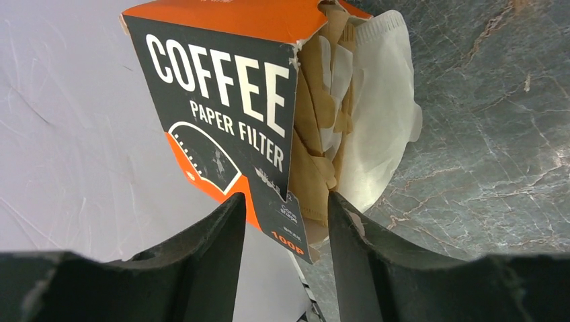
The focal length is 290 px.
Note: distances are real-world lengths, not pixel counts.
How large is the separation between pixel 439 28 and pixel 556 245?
122 mm

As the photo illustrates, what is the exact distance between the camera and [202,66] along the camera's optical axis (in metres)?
0.132

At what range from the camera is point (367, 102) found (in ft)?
0.420

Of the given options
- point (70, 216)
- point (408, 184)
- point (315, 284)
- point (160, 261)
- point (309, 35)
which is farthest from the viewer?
point (315, 284)

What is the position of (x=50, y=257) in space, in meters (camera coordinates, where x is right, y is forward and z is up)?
(-0.028, 0.034, -0.011)

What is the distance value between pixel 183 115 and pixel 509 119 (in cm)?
16.9

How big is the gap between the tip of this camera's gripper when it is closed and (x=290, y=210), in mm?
8

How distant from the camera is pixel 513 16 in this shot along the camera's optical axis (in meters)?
0.116

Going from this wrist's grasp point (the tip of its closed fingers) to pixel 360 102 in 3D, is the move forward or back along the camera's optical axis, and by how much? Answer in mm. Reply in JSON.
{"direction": "back", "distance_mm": 21}

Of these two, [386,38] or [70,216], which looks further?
[70,216]

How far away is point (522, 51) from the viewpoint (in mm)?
119

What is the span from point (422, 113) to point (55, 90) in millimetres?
344

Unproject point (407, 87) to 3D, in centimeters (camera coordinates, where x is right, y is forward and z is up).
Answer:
(5.3, 12.9, 3.3)

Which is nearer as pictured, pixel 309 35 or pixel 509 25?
pixel 309 35

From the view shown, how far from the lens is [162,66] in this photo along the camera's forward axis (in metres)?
0.156

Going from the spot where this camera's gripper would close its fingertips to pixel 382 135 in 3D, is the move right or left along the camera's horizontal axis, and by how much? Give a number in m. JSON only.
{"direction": "right", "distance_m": 0.045}

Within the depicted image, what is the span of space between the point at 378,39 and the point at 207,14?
0.237 ft

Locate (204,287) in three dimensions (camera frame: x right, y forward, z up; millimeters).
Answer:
(-22, 75, -33)

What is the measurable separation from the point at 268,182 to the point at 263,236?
0.306m

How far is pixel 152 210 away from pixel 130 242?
41 millimetres

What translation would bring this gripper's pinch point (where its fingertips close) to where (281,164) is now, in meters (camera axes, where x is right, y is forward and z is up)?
(-0.001, -0.023, 0.017)

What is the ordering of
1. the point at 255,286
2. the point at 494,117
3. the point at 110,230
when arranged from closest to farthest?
the point at 494,117 → the point at 110,230 → the point at 255,286

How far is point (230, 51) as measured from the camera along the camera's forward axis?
4.47 inches

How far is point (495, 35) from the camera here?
12.3 cm

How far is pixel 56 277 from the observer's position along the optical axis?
33mm

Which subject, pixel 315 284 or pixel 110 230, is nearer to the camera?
pixel 110 230

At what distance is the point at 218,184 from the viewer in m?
0.190
